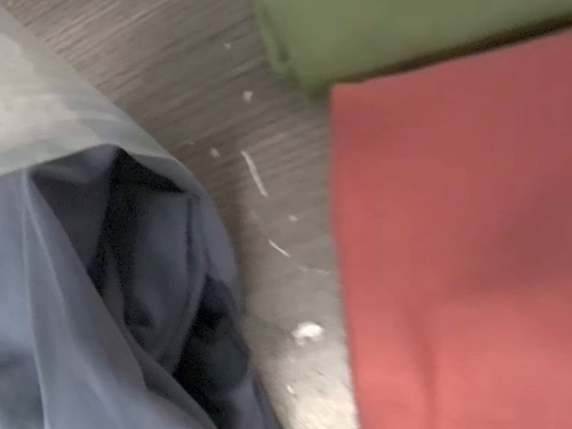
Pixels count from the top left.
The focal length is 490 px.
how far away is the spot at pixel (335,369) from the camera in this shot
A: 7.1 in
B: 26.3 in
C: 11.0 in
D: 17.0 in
A
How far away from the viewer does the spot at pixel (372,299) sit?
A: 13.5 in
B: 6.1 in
B
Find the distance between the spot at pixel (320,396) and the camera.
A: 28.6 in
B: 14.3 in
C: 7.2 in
C
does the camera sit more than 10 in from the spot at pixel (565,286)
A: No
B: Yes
A
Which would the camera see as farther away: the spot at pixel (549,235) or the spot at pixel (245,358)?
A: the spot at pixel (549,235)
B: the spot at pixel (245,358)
B
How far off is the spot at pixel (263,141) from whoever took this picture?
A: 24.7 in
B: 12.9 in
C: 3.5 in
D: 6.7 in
D
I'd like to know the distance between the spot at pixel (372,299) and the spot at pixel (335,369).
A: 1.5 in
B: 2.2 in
A
